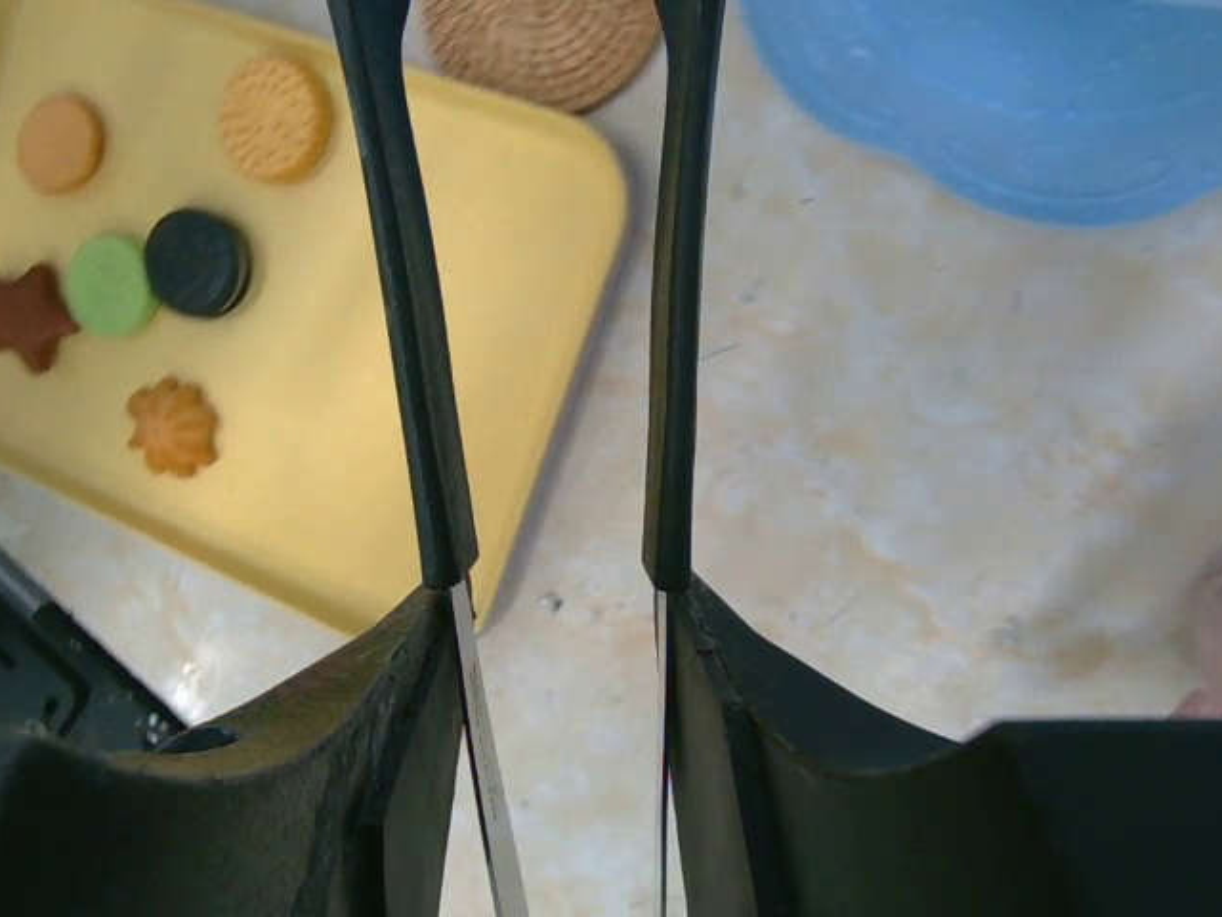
- the orange flower cookie at (176, 421) measured width: 3.3 centimeters.
